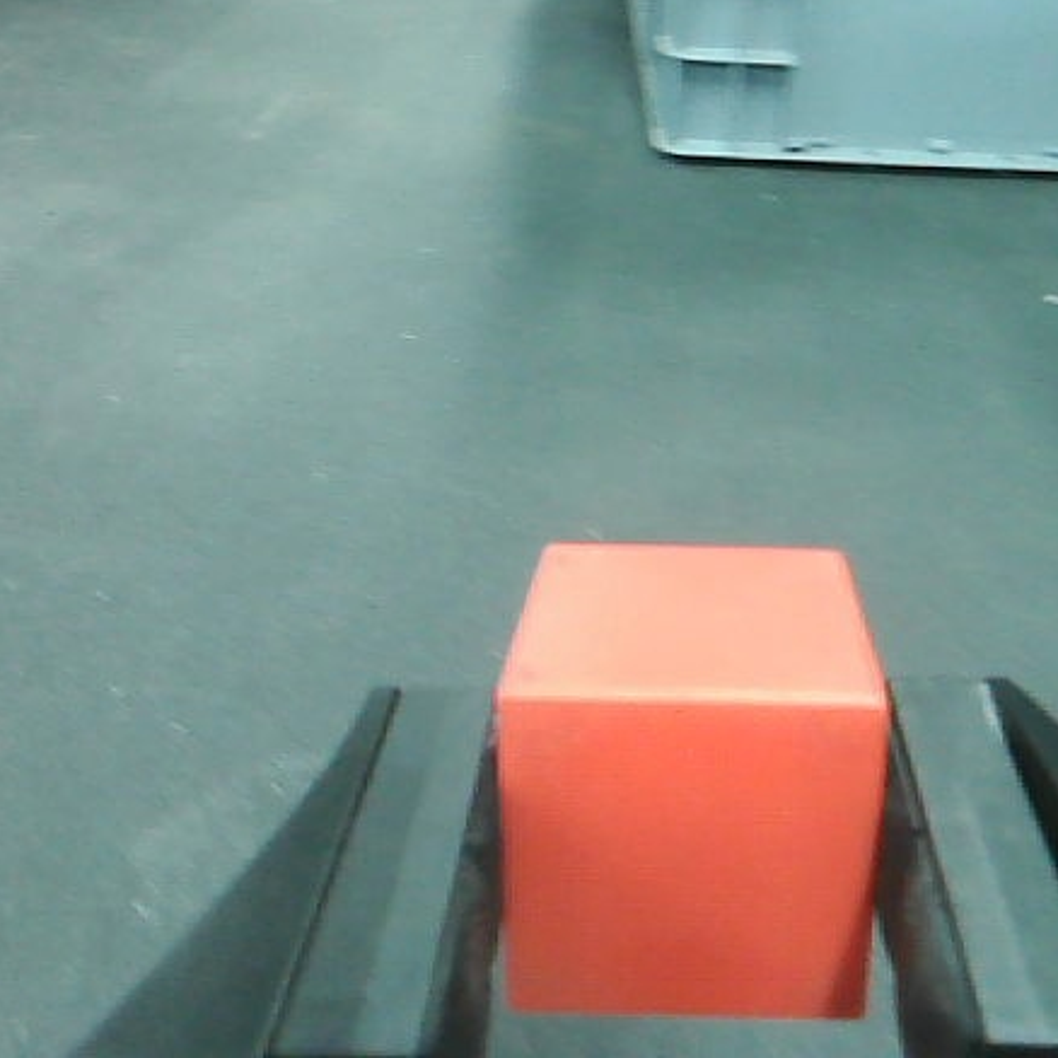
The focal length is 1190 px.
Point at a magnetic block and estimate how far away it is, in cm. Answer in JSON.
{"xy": [692, 781], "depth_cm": 10.1}
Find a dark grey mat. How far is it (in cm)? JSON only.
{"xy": [266, 382], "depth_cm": 54.9}
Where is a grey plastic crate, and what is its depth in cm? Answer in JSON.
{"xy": [943, 32], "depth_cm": 74.9}
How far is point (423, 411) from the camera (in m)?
0.537
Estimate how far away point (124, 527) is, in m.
0.456
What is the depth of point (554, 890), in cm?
10.5
